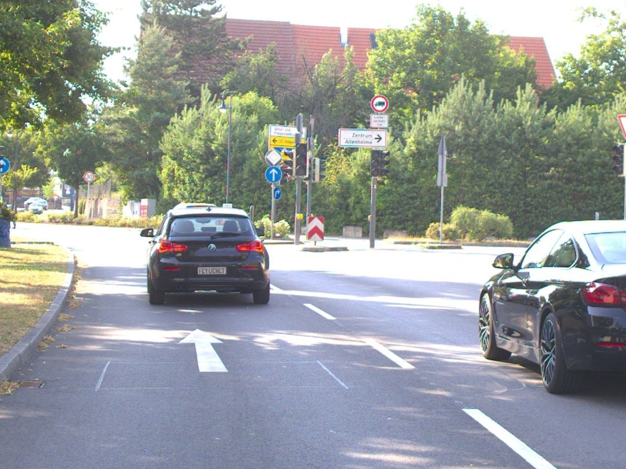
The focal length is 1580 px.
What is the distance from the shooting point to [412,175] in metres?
73.2

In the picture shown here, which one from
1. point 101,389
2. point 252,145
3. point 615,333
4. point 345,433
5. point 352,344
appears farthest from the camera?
point 252,145

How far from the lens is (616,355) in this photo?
37.5 feet

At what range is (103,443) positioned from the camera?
996cm

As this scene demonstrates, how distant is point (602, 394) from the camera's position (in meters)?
12.1

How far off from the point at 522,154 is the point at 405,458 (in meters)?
61.6

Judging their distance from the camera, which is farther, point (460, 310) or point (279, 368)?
point (460, 310)

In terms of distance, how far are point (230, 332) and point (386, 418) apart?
7.61 meters

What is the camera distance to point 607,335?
37.9 ft

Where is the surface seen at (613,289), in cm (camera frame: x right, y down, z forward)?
(225, 41, 1186)

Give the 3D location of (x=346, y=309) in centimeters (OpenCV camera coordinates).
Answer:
(48, 106, 2232)

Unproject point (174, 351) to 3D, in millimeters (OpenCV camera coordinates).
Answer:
(-1413, 1185, 16168)

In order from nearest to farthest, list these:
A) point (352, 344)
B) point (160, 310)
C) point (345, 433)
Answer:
1. point (345, 433)
2. point (352, 344)
3. point (160, 310)

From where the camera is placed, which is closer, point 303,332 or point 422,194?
point 303,332

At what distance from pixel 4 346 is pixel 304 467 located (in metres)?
6.49

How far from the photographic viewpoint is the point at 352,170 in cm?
7709

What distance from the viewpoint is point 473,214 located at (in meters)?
60.6

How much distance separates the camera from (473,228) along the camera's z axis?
6113 cm

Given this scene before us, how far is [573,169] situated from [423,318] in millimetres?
50393

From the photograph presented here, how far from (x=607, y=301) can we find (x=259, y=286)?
36.8ft

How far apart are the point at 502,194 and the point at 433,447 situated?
202 ft

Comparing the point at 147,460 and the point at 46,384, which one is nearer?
the point at 147,460

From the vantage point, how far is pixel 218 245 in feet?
74.1
